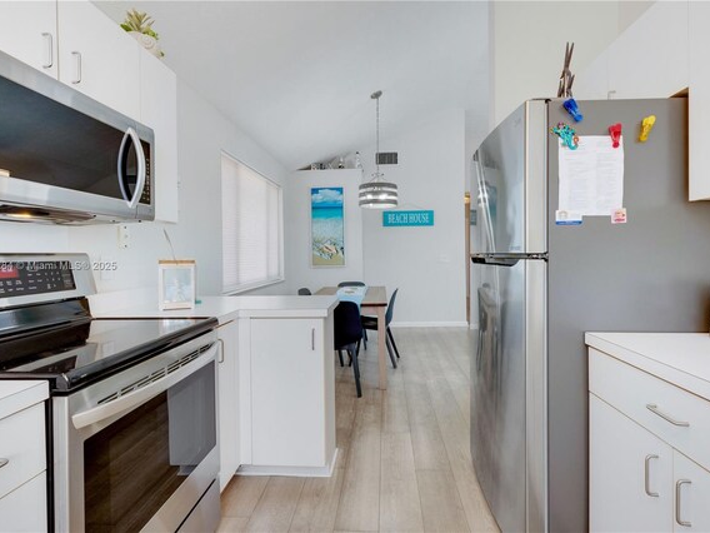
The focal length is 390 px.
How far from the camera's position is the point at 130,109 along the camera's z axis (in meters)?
1.55

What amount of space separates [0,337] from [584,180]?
6.46ft

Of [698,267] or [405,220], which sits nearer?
[698,267]

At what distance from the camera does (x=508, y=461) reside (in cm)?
154

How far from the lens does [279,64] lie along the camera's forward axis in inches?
114

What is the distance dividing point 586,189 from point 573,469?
1.00 m

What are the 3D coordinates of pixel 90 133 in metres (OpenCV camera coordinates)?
(-0.88, -0.45, 1.30)

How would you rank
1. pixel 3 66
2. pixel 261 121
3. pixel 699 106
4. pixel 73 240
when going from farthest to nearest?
pixel 261 121 > pixel 73 240 > pixel 699 106 > pixel 3 66

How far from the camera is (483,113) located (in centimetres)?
650

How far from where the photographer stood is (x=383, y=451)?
7.64 feet

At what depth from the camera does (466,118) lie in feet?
22.2

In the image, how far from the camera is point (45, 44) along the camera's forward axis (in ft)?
3.83

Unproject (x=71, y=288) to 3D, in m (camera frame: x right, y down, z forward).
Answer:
(-1.10, 0.09, 1.51)

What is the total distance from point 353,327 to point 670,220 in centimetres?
221

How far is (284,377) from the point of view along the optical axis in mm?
1935

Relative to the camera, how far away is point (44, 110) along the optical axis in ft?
3.69

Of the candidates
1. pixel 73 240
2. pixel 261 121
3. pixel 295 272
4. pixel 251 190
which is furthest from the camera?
pixel 295 272

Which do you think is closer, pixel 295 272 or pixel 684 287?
pixel 684 287

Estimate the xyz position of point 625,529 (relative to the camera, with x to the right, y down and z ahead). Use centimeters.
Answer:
(80, 78, 115)

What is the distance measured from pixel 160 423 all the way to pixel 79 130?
975mm

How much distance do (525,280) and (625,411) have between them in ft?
1.61

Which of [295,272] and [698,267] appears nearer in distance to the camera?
[698,267]

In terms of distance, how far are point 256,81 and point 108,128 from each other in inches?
74.8
